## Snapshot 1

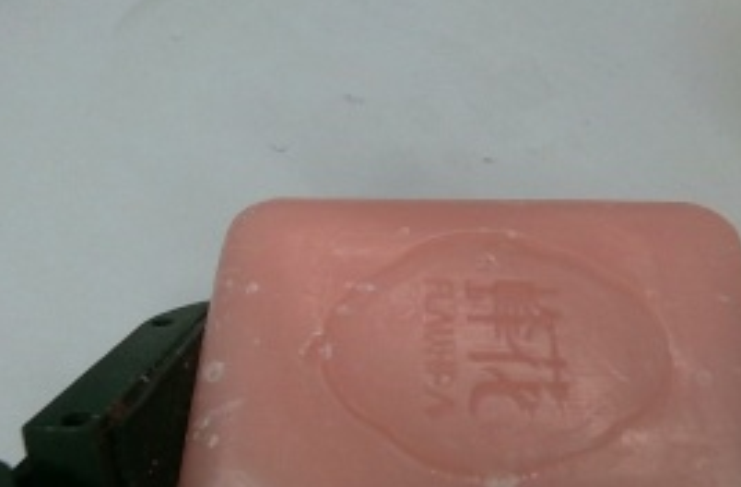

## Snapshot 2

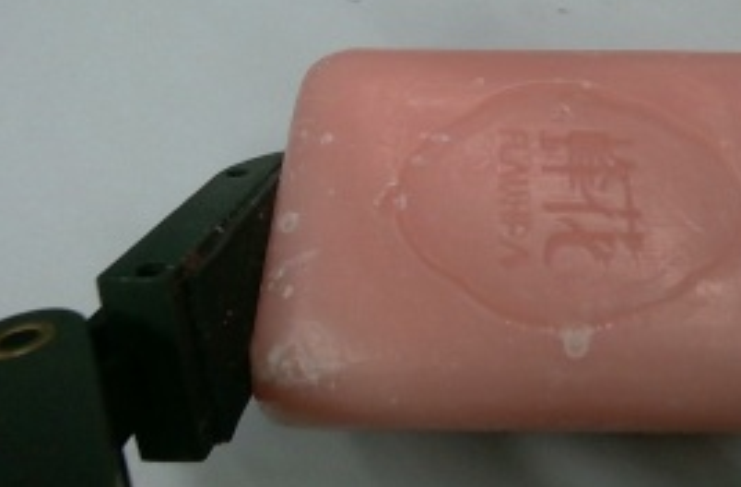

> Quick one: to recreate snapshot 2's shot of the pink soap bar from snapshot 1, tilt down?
yes
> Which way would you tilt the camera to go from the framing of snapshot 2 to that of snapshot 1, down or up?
up
